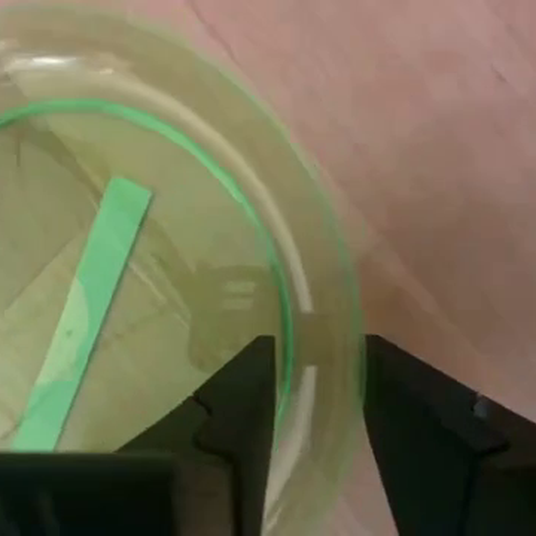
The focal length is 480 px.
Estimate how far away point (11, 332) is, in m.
0.14
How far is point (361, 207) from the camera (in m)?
0.11
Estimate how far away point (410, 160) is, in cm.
10.6
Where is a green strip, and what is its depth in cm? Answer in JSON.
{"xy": [88, 298], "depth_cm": 13.3}
